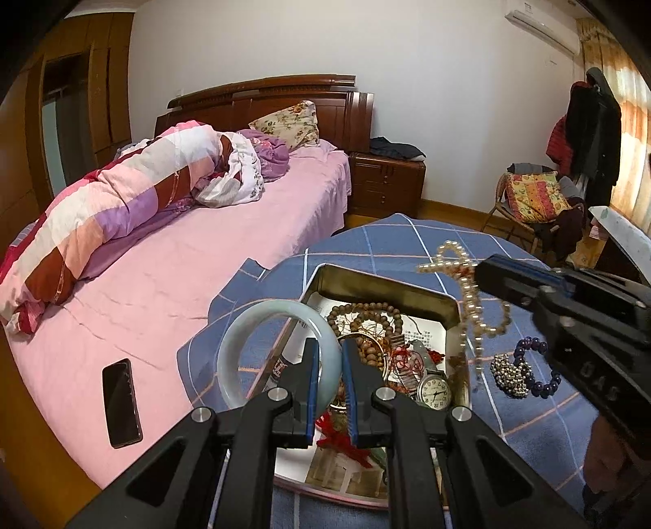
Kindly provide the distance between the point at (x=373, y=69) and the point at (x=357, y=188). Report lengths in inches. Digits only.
40.2
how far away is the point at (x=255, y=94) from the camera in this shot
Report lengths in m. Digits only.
1.526
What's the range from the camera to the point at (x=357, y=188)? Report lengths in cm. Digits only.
167.2
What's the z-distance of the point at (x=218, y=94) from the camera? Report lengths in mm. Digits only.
1529
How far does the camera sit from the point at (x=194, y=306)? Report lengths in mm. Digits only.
455
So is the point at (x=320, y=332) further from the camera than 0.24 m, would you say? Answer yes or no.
no
